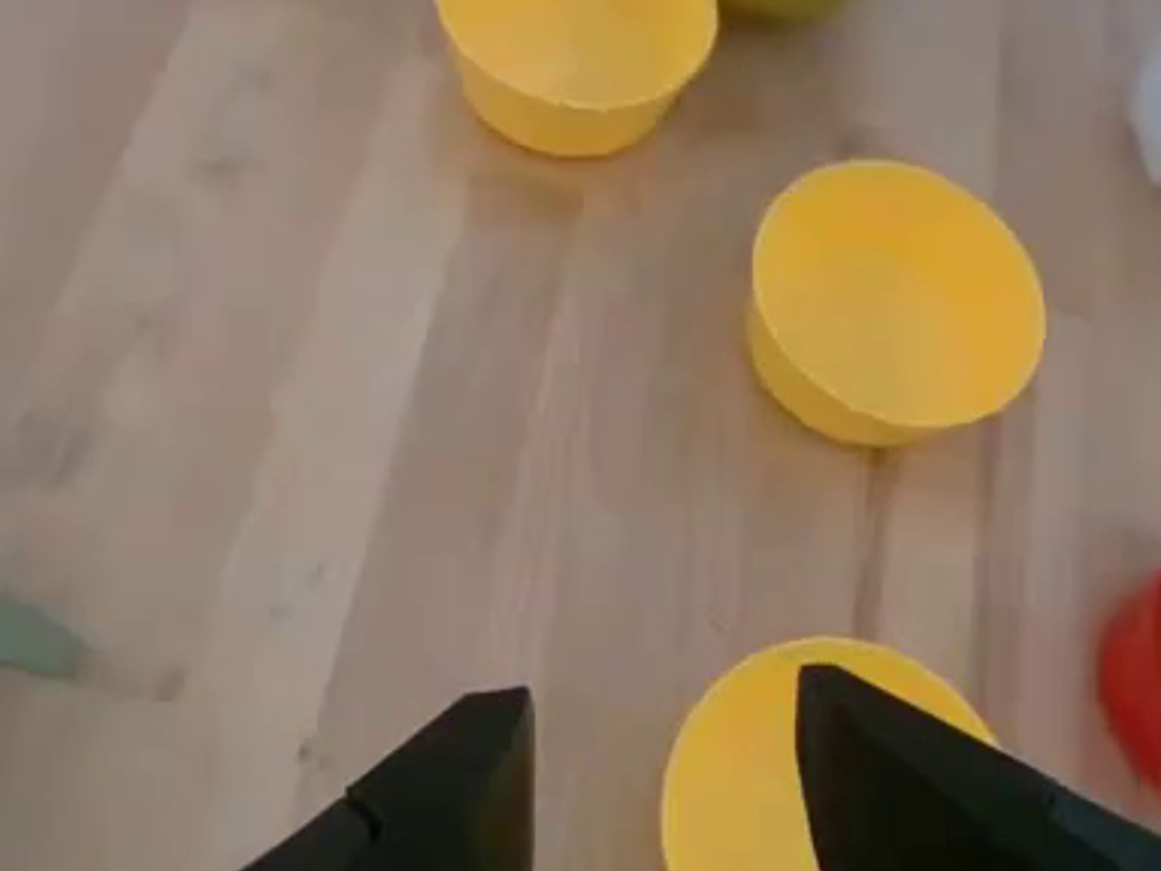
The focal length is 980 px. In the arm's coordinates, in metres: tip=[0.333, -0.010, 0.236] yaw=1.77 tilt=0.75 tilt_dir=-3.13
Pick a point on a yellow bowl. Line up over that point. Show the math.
Yellow bowl: pixel (757, 854)
Going straight down, the gripper lands at: (480, 854)
Error right in the picture ≈ 0.096 m
Error up in the picture ≈ 0.000 m
Picture right, in the arm's axes = (cos(yaw), sin(yaw)) = (cos(1.77), sin(1.77)) = (-0.198, 0.980)
Picture up, in the arm's axes = (-sin(yaw), cos(yaw)) = (-0.980, -0.198)
Move = error right × picture right + error up × picture up = 0.096 × (-0.198, 0.980) + 0.000 × (-0.980, -0.198) = (-0.019, 0.094) m
New position = tip + move = (0.333, -0.010) + (-0.019, 0.094) = (0.314, 0.084) m
Length of the move = √((-0.019)² + 0.094²) = 0.096 m
Lined up to begin with (within 0.02 m)? 0.096 ≥ 0.02, so no
